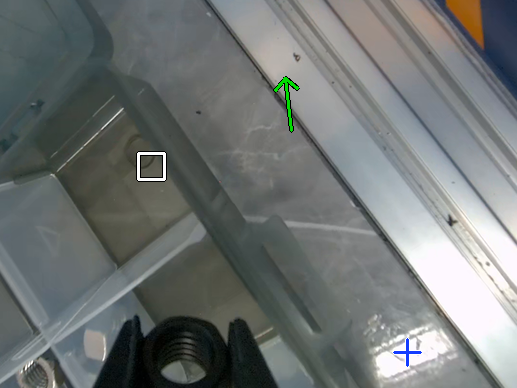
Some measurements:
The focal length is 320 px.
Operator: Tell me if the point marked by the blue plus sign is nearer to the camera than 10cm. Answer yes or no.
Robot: no
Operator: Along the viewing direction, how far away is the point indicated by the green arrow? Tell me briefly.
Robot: It's about 15.6cm away.
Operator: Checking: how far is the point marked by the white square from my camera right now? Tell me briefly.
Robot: Close to 15.3cm.
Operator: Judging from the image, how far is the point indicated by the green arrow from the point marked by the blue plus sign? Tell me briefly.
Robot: 12.6cm
